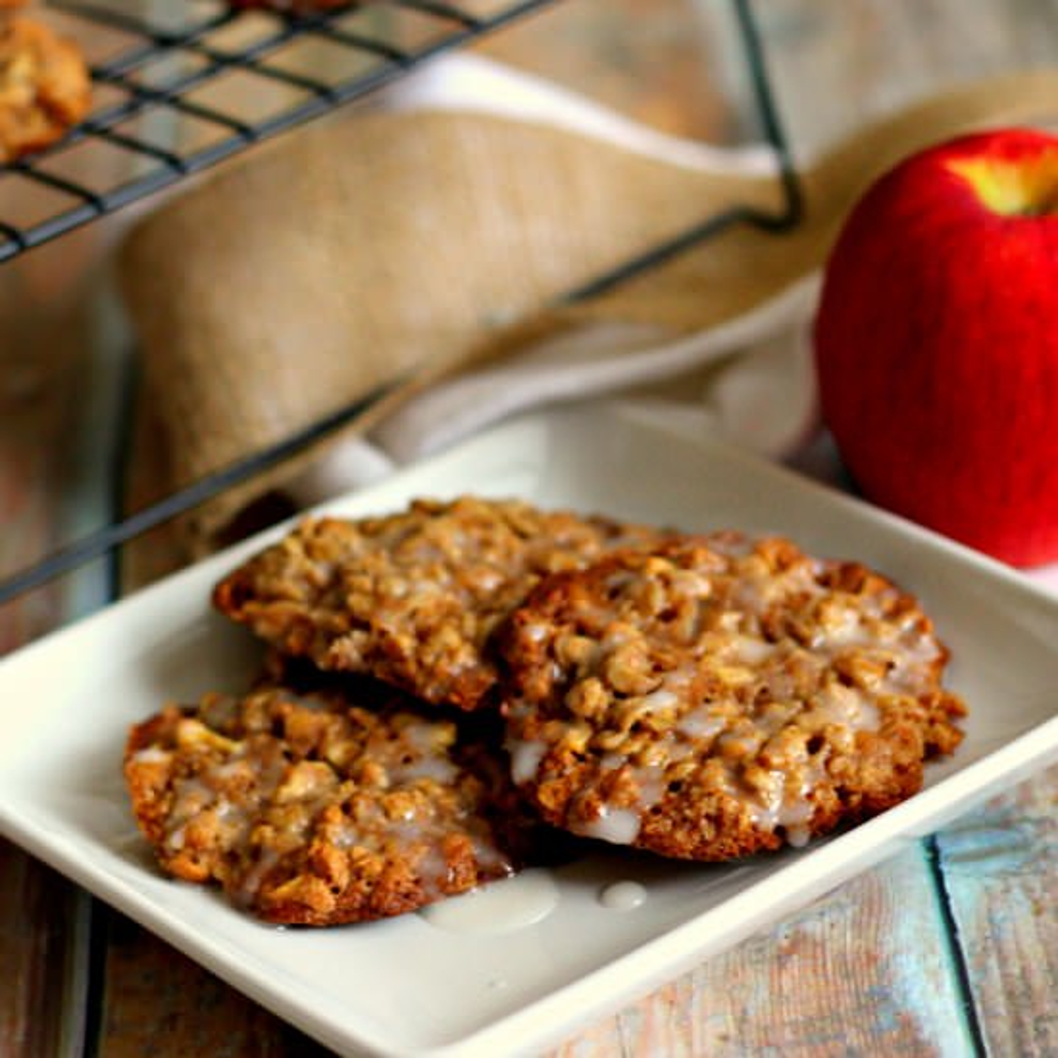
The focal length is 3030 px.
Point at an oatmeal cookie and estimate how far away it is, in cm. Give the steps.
Pixel: (722, 695)
Edge pixels: (503, 706), (953, 695)
Span in pixels = √((953 − 503)² + (706 − 695)²) = 450 px
True span ≈ 7.2 cm
Depth = focal length × true span / span in pixels = 3030 × 7.2 / 450 = 48.5 cm
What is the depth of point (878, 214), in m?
0.550
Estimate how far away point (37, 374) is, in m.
0.669
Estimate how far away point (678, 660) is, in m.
0.487
